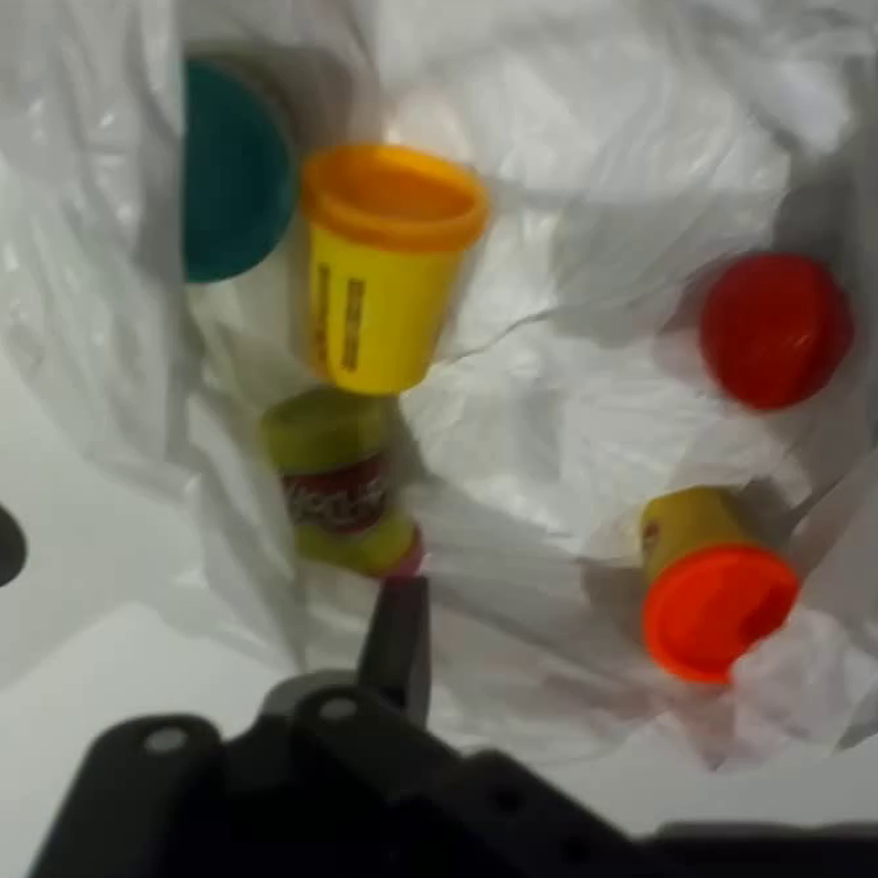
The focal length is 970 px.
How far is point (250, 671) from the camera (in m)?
0.382
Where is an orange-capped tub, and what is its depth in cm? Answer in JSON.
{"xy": [718, 593], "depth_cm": 30.4}
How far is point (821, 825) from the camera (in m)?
0.461
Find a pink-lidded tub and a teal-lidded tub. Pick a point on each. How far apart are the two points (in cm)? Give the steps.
Pink-lidded tub: at (342, 486), depth ≈ 28.9 cm
Teal-lidded tub: at (231, 177), depth ≈ 22.3 cm
Offset across the image ≈ 7.3 cm
Depth offset = 28.9 − 22.3 = 6.6 cm
Distance = √(offset across the image² + depth offset²) = √(7.3² + 6.6²) = 9.8 cm
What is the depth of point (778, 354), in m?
0.275
